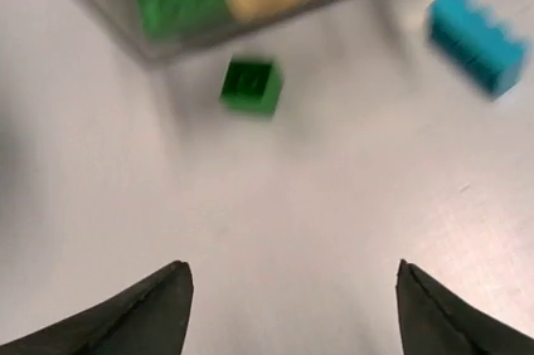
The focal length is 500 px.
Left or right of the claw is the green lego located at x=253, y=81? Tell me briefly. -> Left, that's it.
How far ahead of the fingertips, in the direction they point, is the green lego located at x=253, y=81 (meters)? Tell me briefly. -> 0.195 m along the approach axis.
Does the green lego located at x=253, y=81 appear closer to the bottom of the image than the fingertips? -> No.
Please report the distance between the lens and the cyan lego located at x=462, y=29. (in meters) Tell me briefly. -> 0.287 m from the camera.
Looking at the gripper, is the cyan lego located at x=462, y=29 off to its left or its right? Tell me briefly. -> Right, no doubt.
